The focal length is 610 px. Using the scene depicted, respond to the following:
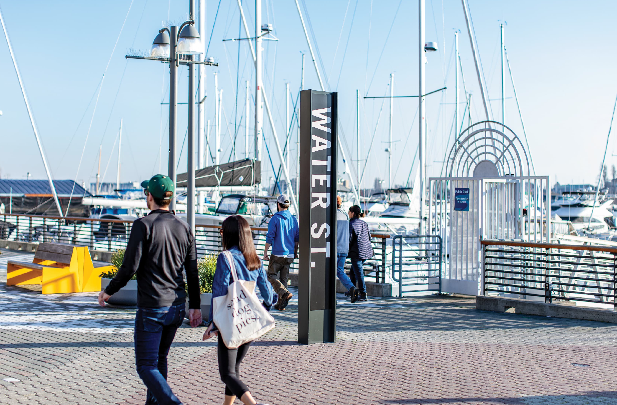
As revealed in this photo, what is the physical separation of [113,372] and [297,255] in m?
4.98

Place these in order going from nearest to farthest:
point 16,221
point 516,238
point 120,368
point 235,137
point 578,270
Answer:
1. point 120,368
2. point 578,270
3. point 516,238
4. point 16,221
5. point 235,137

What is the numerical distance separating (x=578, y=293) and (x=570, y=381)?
23.9 feet

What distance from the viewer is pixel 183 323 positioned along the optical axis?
8.90 meters

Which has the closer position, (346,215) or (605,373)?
(605,373)

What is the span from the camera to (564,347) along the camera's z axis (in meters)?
7.82

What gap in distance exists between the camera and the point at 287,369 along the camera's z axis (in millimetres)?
6509

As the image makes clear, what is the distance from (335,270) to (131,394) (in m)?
3.07

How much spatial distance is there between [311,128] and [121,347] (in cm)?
360

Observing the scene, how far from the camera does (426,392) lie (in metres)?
5.74

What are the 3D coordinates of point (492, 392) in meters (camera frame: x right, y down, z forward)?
(1.75, 1.81, 5.77)

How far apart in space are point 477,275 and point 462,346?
160 inches

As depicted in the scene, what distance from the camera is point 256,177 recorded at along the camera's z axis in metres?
23.8

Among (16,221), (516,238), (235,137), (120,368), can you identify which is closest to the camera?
(120,368)

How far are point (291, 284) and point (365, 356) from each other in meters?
6.59

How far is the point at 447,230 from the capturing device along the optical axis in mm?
15735

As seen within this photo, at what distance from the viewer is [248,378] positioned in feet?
20.2

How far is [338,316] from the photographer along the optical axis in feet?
32.5

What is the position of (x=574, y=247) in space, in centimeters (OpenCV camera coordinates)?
(429, 72, 978)

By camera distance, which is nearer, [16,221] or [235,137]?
[16,221]

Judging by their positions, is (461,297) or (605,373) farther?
(461,297)

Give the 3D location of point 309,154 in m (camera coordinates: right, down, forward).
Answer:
(0.01, -0.60, 7.62)

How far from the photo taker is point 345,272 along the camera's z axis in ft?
44.2
